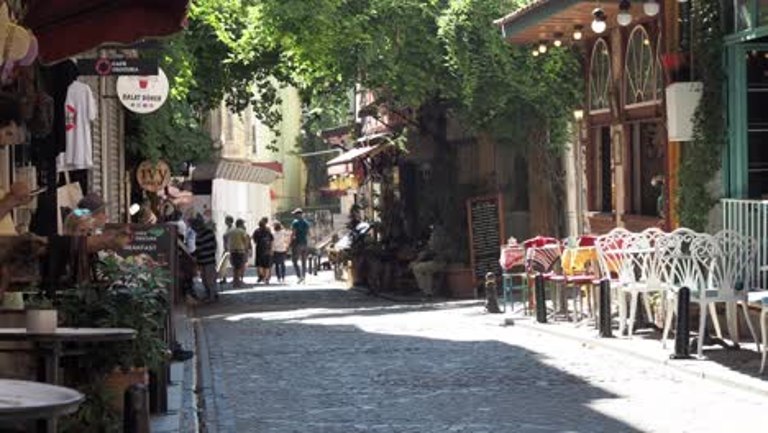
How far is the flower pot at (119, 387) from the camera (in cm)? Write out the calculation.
Edges: (119, 368), (119, 412)
Real span ≈ 28.3 cm
Span in pixels = 412 - 368 = 44 px
Focal length ≈ 1450 px
Depth = focal length * real span / span in pixels = 1450 * 28.3 / 44 = 932.6 cm
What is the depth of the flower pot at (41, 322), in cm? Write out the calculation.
Edges: (25, 321), (58, 321)
Real span ≈ 15.9 cm
Span in pixels = 58 - 25 = 33 px
Depth = focal length * real span / span in pixels = 1450 * 15.9 / 33 = 698.6 cm
